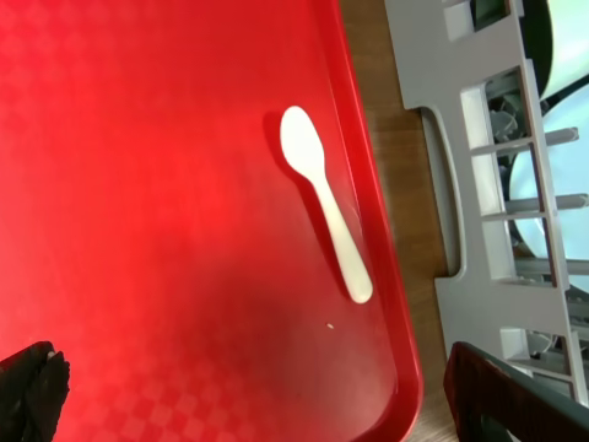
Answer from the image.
Measured sideways from the fingers, the position of the red tray near x=47, y=184 is 12.3 cm left.
The gap from the gripper tips to the white spoon near x=336, y=224 is around 21.7 cm.
Along the tool axis, the red tray near x=47, y=184 sits beyond the tool tip by 14.9 cm.
